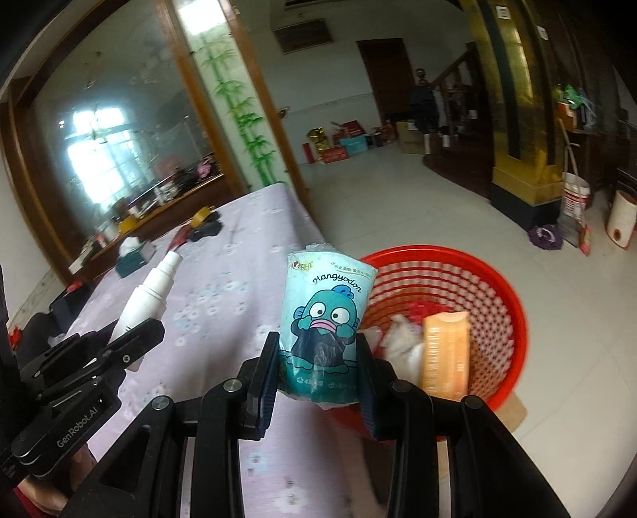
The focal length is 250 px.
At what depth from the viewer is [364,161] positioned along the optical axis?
3.192 meters

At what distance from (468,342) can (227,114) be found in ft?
3.816

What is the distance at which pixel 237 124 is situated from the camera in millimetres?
909

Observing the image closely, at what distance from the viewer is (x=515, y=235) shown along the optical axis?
1.235 metres

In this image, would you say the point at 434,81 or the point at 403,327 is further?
the point at 434,81

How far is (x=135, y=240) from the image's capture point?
62.5cm

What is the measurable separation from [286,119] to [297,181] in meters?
3.496

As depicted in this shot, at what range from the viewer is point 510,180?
1213 mm

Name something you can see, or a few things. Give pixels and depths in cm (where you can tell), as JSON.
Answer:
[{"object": "teal tissue pack", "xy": [322, 318], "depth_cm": 10.6}, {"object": "red mesh basket", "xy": [493, 287]}, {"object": "orange carton", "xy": [446, 354], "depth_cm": 20.2}]

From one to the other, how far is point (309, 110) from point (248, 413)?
4.530 m

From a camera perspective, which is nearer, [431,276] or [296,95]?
[431,276]

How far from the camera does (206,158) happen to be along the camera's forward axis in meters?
0.928

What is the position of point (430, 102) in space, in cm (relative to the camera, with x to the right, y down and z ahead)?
(124.3, -184.0, 189.5)

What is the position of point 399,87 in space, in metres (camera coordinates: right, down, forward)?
(1.572, -3.439, 3.295)

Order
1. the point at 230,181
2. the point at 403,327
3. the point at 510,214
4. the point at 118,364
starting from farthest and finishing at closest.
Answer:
the point at 510,214
the point at 230,181
the point at 403,327
the point at 118,364

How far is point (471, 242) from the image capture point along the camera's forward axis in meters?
1.337

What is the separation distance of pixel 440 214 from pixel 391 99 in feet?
10.757

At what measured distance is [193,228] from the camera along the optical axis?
67.7cm
